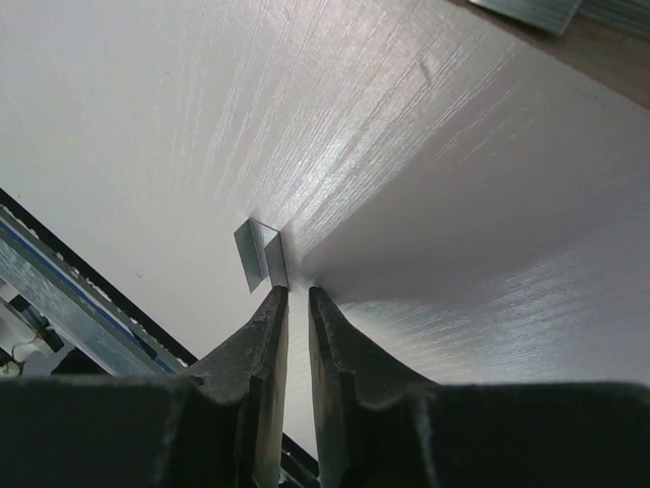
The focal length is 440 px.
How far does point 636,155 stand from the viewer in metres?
0.066

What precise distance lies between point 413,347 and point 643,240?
7.7cm

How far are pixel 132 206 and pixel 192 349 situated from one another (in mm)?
151

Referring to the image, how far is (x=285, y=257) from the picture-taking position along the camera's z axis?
5.73 inches

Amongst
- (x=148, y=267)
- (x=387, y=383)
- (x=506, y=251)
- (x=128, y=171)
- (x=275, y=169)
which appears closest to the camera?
(x=387, y=383)

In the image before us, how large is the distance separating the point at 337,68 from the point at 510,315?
0.068m

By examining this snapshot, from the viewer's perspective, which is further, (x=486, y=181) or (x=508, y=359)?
(x=508, y=359)

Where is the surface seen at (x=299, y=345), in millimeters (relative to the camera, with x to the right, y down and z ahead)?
(-12, 45, 192)

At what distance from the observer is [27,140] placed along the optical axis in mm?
212

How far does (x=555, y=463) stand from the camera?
3.0 centimetres

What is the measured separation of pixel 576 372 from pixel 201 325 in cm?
20.4

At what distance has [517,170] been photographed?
0.078 metres

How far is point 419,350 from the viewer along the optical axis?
5.44 inches

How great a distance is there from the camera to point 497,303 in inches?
4.11

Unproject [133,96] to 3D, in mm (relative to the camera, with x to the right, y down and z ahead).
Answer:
(-58, -45, 130)

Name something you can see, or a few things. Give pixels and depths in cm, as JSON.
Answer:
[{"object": "staples", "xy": [261, 254], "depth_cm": 15.4}]

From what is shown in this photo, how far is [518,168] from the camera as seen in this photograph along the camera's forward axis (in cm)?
7.8

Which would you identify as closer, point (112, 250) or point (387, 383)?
point (387, 383)
